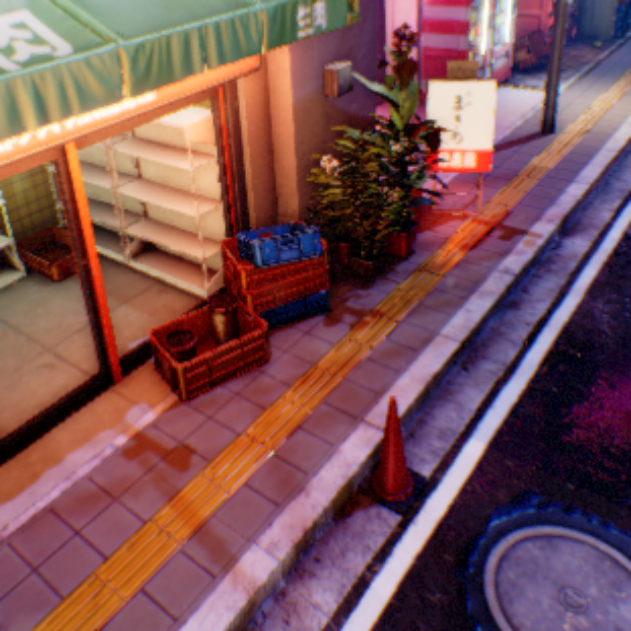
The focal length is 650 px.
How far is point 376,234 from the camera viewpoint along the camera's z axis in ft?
24.8

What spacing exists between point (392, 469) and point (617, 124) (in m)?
8.50

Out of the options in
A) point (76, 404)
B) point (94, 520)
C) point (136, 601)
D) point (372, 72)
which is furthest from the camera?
point (372, 72)

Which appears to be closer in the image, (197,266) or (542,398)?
(542,398)

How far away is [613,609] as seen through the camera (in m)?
4.62

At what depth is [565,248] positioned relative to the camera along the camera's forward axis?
812 centimetres

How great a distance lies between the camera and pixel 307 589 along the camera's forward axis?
4681 mm

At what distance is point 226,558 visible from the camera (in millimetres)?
4621

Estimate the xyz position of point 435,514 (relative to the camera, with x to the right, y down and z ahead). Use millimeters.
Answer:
(826, 1367, 5162)

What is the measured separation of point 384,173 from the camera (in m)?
6.80

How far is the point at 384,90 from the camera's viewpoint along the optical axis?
712 centimetres

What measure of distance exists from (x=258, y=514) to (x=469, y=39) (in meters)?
9.78

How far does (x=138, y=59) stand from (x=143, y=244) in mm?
4351

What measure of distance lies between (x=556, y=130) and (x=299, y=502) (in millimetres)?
8413

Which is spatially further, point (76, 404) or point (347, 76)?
point (347, 76)

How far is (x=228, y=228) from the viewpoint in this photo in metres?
6.75

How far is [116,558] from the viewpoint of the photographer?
461 cm

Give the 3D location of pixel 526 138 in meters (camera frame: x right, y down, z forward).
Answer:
(3.40, -2.93, 10.61)

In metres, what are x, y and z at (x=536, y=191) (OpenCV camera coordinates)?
(2.96, -1.74, 8.99)

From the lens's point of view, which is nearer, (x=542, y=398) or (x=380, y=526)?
(x=380, y=526)

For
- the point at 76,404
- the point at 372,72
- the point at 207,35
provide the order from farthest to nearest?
the point at 372,72
the point at 76,404
the point at 207,35

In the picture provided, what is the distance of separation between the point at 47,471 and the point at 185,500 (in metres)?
1.17

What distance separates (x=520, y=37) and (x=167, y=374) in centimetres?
1278
